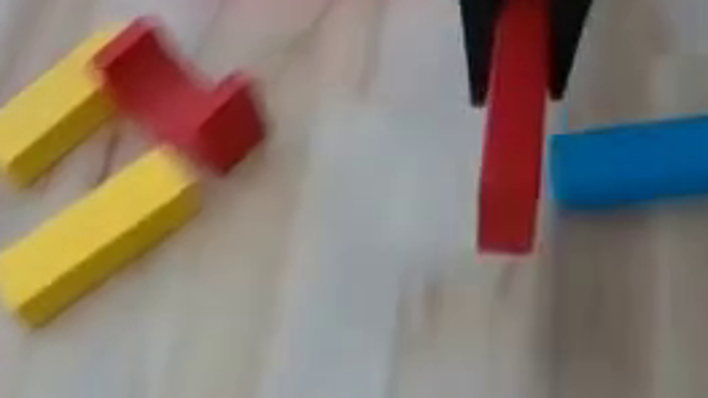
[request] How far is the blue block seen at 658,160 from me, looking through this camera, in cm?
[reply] About 30.1 cm
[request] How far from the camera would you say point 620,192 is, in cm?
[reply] About 30.2 cm
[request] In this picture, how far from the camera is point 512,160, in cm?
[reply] About 20.4 cm
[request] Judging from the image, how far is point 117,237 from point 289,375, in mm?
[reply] About 81 mm
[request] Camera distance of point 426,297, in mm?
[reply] About 301 mm
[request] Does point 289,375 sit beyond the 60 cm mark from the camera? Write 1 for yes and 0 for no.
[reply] 0
